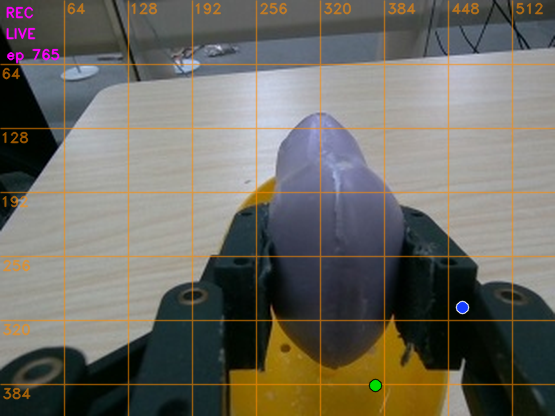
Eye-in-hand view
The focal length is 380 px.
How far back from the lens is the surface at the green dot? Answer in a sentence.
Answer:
That's 14.5 cm.
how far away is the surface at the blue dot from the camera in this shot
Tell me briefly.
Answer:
Estimated at 7.2 cm.
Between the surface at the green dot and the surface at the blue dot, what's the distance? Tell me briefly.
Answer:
Somewhere around 8.8 cm.
